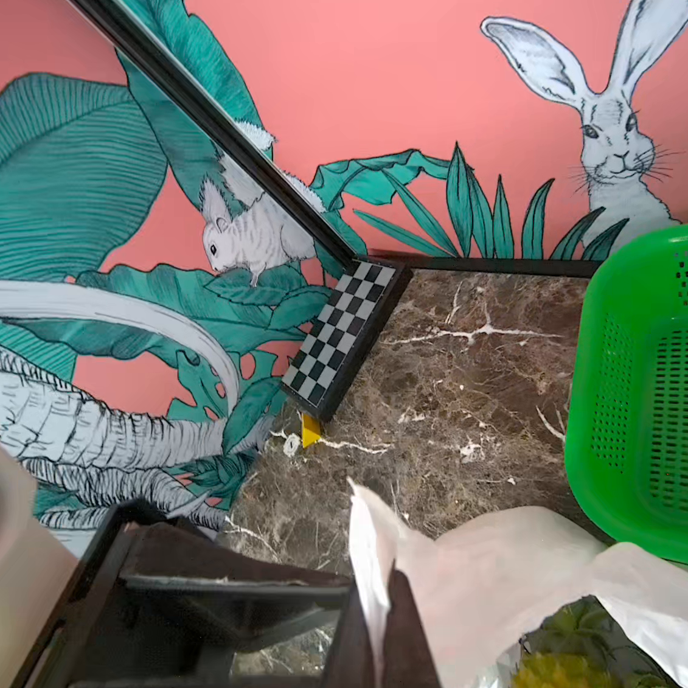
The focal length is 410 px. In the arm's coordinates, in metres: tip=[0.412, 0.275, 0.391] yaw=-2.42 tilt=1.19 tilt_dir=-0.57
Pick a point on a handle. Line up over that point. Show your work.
Handle: pixel (365, 552)
Spot straight below the gripper: (622, 661)
Error right in the picture ≈ 0.002 m
Error up in the picture ≈ 0.007 m
Picture right, in the arm's axes = (cos(yaw), sin(yaw)) = (cos(-2.42), sin(-2.42)) = (-0.751, -0.661)
Picture up, in the arm's axes = (-sin(yaw), cos(yaw)) = (0.661, -0.751)
Move = error right · picture right + error up · picture up = 0.002 · (-0.751, -0.661) + 0.007 · (0.661, -0.751) = (0.003, -0.007) m
Target = tip + move = (0.412, 0.275) + (0.003, -0.007) = (0.415, 0.268) m
Distance to move = √(0.003² + (-0.007)²) = 0.008 m
Lined up before moving (within 0.02 m)? 0.008 < 0.02, so yes
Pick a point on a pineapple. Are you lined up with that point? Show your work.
Pineapple: pixel (566, 681)
Spot straight below the gripper: (622, 661)
Error right in the picture ≈ -0.033 m
Error up in the picture ≈ -0.012 m
Picture right, in the arm's axes = (cos(yaw), sin(yaw)) = (cos(-2.42), sin(-2.42)) = (-0.751, -0.661)
Picture up, in the arm's axes = (-sin(yaw), cos(yaw)) = (0.661, -0.751)
Move = error right · picture right + error up · picture up = -0.033 · (-0.751, -0.661) + (-0.012) · (0.661, -0.751) = (0.017, 0.031) m
Target = tip + move = (0.412, 0.275) + (0.017, 0.031) = (0.429, 0.306) m
Distance to move = √(0.017² + 0.031²) = 0.035 m
Lined up (within 0.02 m)? 0.035 ≥ 0.02, so no
